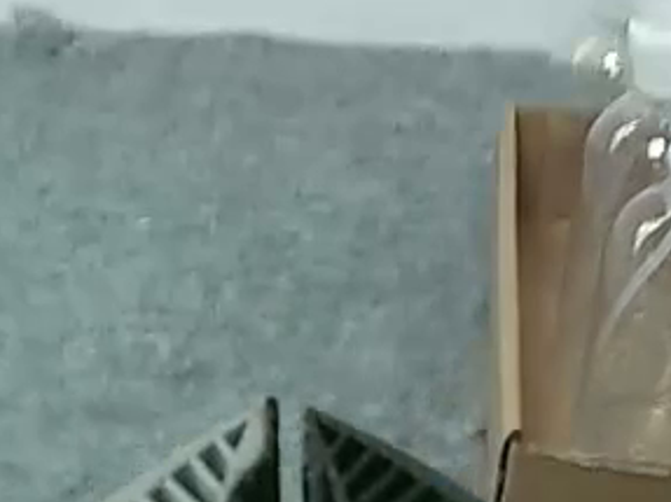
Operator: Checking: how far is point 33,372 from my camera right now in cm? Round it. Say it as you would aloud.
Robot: thirty-seven centimetres
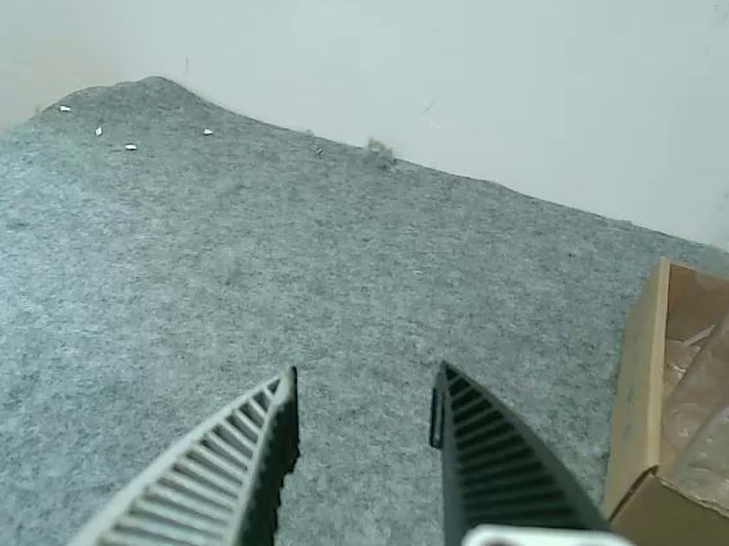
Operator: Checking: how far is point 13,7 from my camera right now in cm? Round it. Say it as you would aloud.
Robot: sixty-five centimetres
